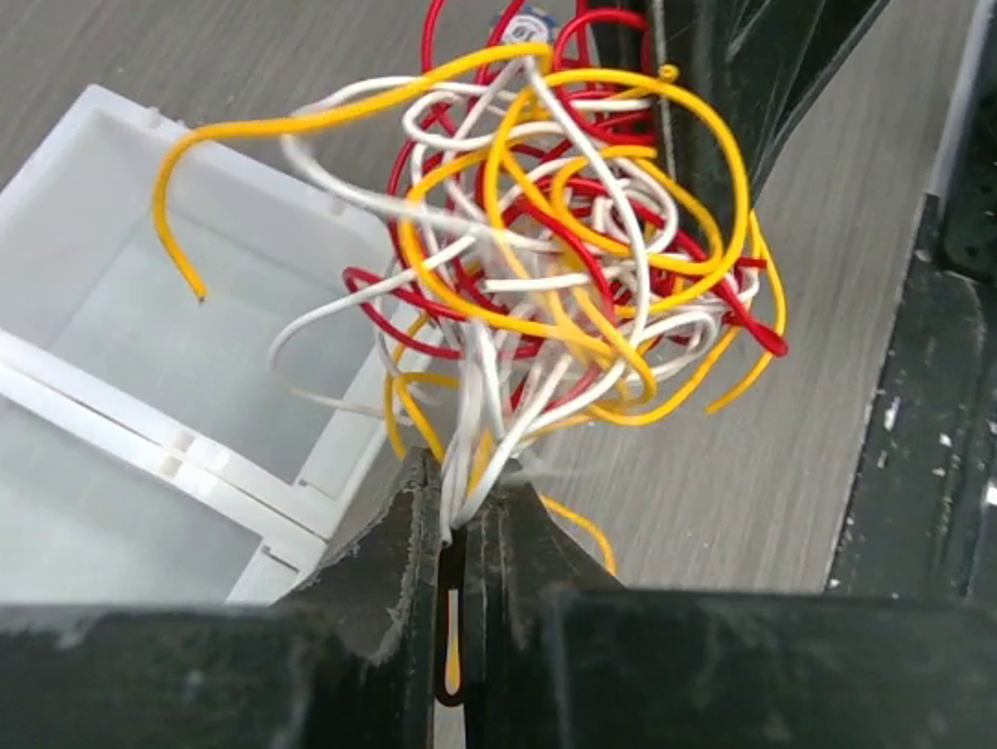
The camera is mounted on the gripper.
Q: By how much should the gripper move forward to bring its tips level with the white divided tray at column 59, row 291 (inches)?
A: Something like 7.3 inches.
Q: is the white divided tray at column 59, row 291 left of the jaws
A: yes
